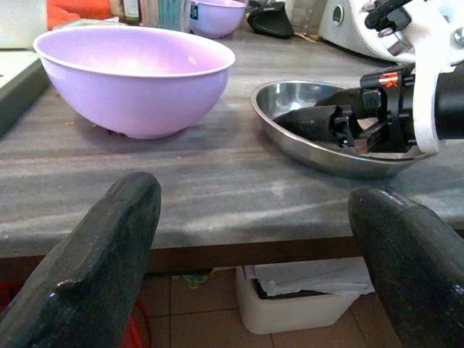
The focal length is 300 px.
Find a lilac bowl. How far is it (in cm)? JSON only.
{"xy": [134, 80], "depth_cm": 17.5}
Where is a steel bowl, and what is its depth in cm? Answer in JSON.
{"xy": [319, 148], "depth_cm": 20.9}
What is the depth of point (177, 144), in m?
0.237
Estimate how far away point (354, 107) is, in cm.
22.0
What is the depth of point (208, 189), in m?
0.194
